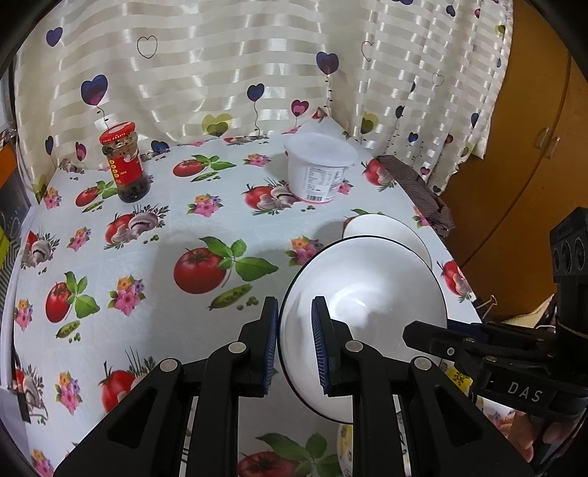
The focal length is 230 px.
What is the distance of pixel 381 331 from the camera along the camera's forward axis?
15.7 centimetres

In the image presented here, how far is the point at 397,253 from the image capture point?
14.8cm

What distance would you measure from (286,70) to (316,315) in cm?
51.9

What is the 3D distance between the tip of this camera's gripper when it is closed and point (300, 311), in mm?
9

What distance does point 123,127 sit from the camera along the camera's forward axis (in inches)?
9.50

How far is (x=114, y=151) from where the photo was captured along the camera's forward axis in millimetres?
244

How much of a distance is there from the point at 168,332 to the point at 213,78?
1.515 ft

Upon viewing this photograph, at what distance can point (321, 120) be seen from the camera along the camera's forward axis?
0.508m

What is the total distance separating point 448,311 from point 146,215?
19.27 inches

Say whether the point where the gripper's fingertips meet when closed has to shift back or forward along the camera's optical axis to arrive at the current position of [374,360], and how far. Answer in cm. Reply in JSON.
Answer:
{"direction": "back", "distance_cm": 6.2}

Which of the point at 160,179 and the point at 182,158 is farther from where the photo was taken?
the point at 182,158

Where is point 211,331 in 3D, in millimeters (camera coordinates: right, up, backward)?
(-86, -91, -218)

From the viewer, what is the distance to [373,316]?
0.162m

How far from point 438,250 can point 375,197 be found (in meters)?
0.154

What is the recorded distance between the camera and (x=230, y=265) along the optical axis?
0.900 ft

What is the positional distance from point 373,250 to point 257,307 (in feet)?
0.486

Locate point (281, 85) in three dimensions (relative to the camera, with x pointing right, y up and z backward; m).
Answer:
(-0.025, 0.369, -0.423)

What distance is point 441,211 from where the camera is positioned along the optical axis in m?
0.600

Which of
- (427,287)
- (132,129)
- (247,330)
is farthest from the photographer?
(132,129)

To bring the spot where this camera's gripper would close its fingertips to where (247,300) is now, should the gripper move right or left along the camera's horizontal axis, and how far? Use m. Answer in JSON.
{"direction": "left", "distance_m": 0.051}

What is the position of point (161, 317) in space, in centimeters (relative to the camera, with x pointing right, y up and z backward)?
(-14.8, -8.1, -21.6)

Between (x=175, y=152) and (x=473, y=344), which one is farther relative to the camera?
(x=175, y=152)

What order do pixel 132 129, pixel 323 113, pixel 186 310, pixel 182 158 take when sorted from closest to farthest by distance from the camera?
pixel 186 310
pixel 132 129
pixel 182 158
pixel 323 113

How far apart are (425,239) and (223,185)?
36.7 centimetres

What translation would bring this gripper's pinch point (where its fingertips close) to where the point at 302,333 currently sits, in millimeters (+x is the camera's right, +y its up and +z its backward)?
(6, -18, 0)

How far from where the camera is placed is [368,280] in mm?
162

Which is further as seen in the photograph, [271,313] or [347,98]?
[347,98]
